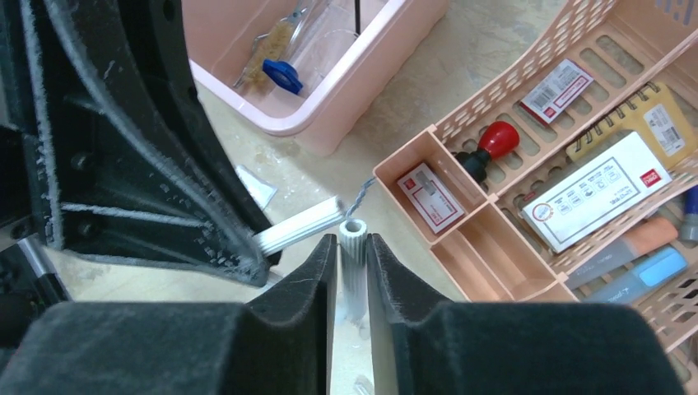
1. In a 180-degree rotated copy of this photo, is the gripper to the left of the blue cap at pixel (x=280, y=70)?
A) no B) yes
B
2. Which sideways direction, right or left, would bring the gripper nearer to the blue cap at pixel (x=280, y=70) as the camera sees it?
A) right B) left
B
